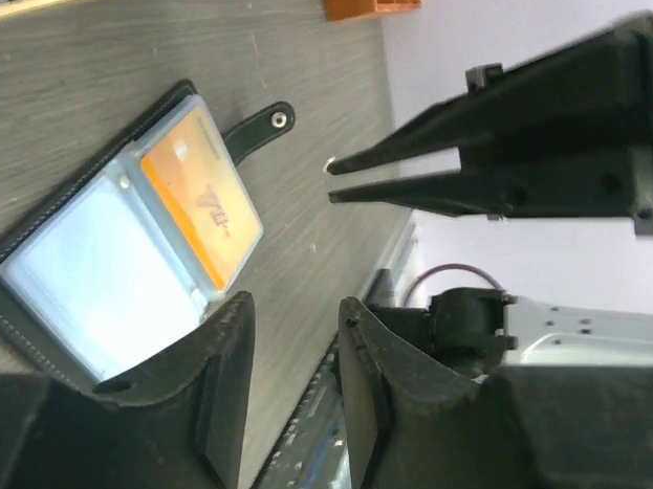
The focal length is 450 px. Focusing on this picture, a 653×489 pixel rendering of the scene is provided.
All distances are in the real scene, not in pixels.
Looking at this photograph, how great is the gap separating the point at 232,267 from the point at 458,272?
0.61 m

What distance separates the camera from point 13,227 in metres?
0.15

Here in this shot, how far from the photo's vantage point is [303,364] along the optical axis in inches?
14.76

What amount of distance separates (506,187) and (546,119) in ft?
0.09

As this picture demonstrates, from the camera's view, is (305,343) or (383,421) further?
(305,343)

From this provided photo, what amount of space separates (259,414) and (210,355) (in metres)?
0.24

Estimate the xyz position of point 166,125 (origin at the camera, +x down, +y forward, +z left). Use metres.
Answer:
(-0.055, 0.204, 0.074)

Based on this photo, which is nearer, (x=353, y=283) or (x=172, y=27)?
(x=172, y=27)

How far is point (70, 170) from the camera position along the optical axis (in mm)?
172

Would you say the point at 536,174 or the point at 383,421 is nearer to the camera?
the point at 383,421

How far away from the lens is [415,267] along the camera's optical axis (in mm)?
811

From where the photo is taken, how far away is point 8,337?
148 millimetres

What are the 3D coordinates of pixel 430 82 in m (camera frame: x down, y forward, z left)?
(-0.238, 0.673, -0.151)

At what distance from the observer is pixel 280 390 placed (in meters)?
0.34

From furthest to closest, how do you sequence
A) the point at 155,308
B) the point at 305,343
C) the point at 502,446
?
the point at 305,343
the point at 155,308
the point at 502,446

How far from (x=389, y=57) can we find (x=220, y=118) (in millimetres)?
486

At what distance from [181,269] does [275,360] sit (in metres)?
0.14

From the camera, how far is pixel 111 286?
0.588 ft

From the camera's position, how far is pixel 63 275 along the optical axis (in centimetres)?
15.9

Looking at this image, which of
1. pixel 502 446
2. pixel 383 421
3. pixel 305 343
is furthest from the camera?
pixel 305 343

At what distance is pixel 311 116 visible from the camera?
1.289 feet

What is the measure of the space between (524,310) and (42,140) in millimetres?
422

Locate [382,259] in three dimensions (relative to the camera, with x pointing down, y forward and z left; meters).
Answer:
(0.020, 0.609, -0.073)
